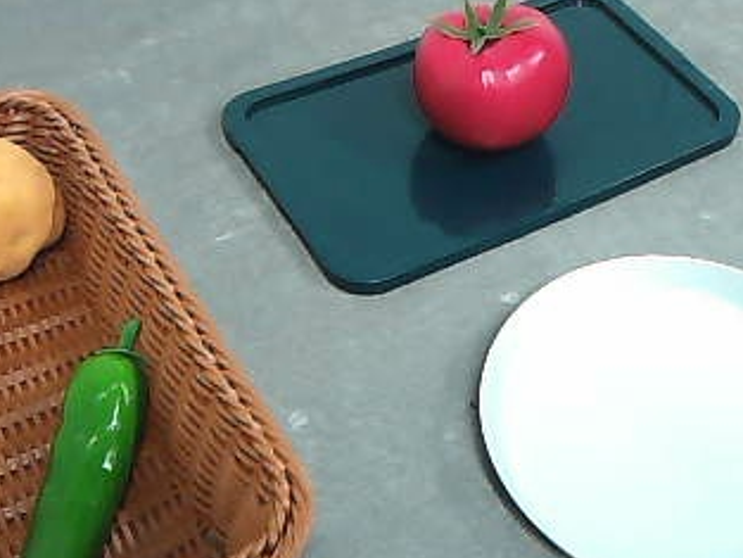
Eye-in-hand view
**If this photo were rotated a quarter turn clockwise, would the green pepper at 93,449 end up above or below the tomato at 490,77?**
above

**Relative to the tomato at 490,77, is the camera's pointing error a leftward one?**
yes

